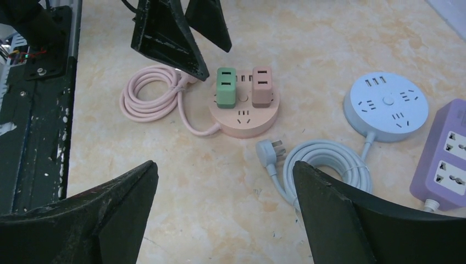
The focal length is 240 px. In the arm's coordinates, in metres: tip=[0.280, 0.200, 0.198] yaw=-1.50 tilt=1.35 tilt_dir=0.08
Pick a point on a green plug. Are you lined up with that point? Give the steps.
Green plug: at (225, 98)
Spot straight below the gripper: (232, 215)
Error right in the image ~ -0.009 m
Error up in the image ~ 0.141 m
Image right, in the arm's axes = (cos(yaw), sin(yaw)) = (cos(-1.50), sin(-1.50)) = (0.071, -0.997)
Image up, in the arm's axes = (-sin(yaw), cos(yaw)) = (0.997, 0.071)
Move = error right * image right + error up * image up = -0.009 * (0.071, -0.997) + 0.141 * (0.997, 0.071) = (0.140, 0.019) m
Target = tip + move = (0.280, 0.200) + (0.140, 0.019) = (0.420, 0.219) m
Distance to move = sqrt(0.140**2 + 0.019**2) = 0.141 m
Lined up (within 0.02 m)? 0.141 >= 0.02, so no
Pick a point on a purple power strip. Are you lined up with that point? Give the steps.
Purple power strip: at (439, 180)
Spot straight below the gripper: (232, 215)
Error right in the image ~ 0.261 m
Error up in the image ~ 0.036 m
Image right, in the arm's axes = (cos(yaw), sin(yaw)) = (cos(-1.50), sin(-1.50)) = (0.071, -0.997)
Image up, in the arm's axes = (-sin(yaw), cos(yaw)) = (0.997, 0.071)
Move = error right * image right + error up * image up = 0.261 * (0.071, -0.997) + 0.036 * (0.997, 0.071) = (0.054, -0.258) m
Target = tip + move = (0.280, 0.200) + (0.054, -0.258) = (0.334, -0.058) m
Distance to move = sqrt(0.054**2 + (-0.258)**2) = 0.264 m
Lined up (within 0.02 m)? 0.264 >= 0.02, so no
